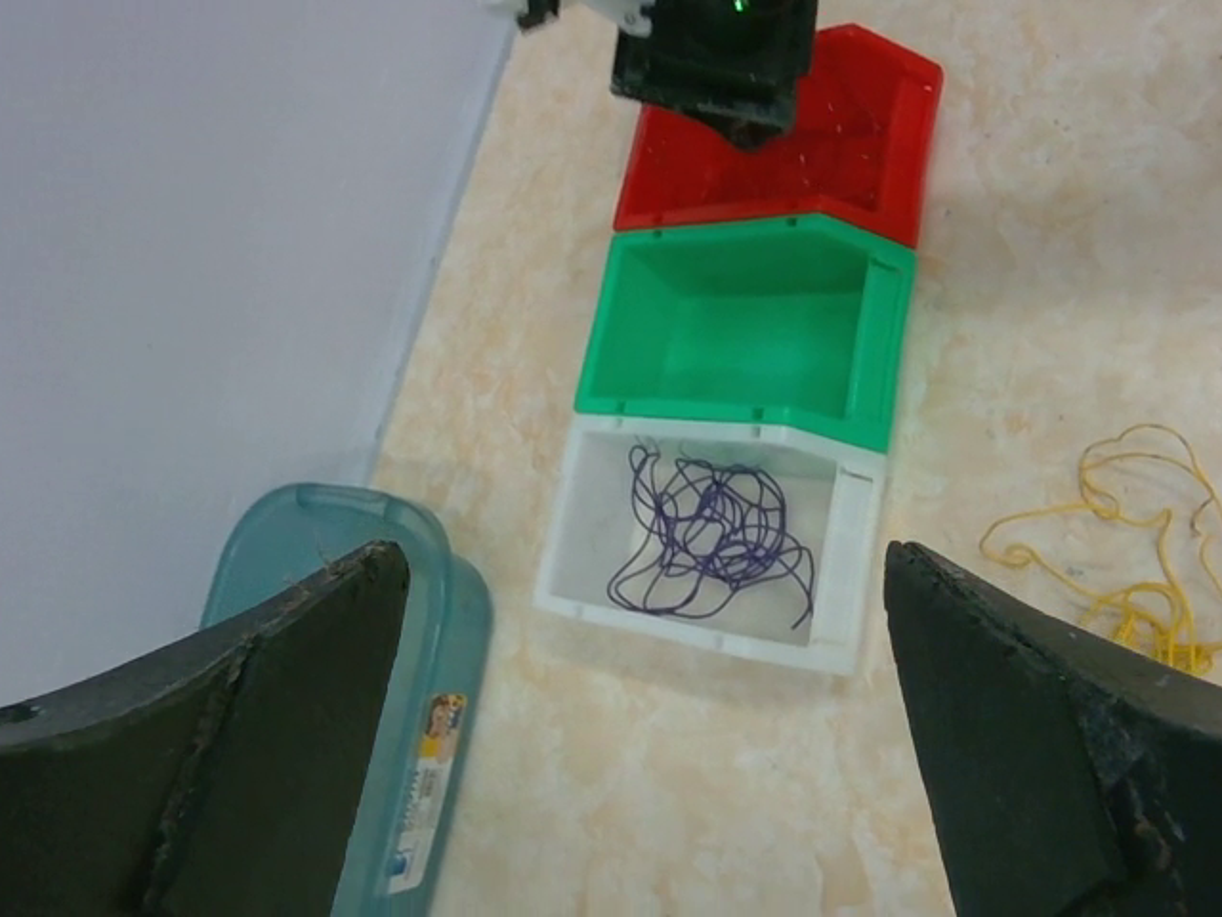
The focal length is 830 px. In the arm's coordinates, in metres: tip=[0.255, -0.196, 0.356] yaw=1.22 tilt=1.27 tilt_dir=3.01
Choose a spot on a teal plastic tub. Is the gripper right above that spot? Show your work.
Teal plastic tub: pixel (755, 310)
Spot straight below the gripper: (1021, 677)
Offset right in the picture ≈ -0.130 m
Offset up in the picture ≈ 0.240 m
Picture right, in the arm's axes = (cos(yaw), sin(yaw)) = (cos(1.22), sin(1.22)) = (0.344, 0.939)
Picture up, in the arm's axes = (-sin(yaw), cos(yaw)) = (-0.939, 0.344)
Move = offset right × picture right + offset up × picture up = -0.130 × (0.344, 0.939) + 0.240 × (-0.939, 0.344) = (-0.270, -0.040) m
New position = tip + move = (0.255, -0.196) + (-0.270, -0.040) = (-0.015, -0.236) m
Length of the move = √((-0.270)² + (-0.040)²) = 0.273 m
Lined up (within 0.02 m)? 0.273 ≥ 0.02, so no
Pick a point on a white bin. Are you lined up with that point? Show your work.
White bin: pixel (827, 472)
Spot straight below the gripper: (1021, 677)
Offset right in the picture ≈ -0.081 m
Offset up in the picture ≈ 0.114 m
Picture right, in the arm's axes = (cos(yaw), sin(yaw)) = (cos(1.22), sin(1.22)) = (0.344, 0.939)
Picture up, in the arm's axes = (-sin(yaw), cos(yaw)) = (-0.939, 0.344)
Move = offset right × picture right + offset up × picture up = -0.081 × (0.344, 0.939) + 0.114 × (-0.939, 0.344) = (-0.135, -0.037) m
New position = tip + move = (0.255, -0.196) + (-0.135, -0.037) = (0.120, -0.233) m
Length of the move = √((-0.135)² + (-0.037)²) = 0.140 m
Lined up (within 0.02 m)? 0.140 ≥ 0.02, so no
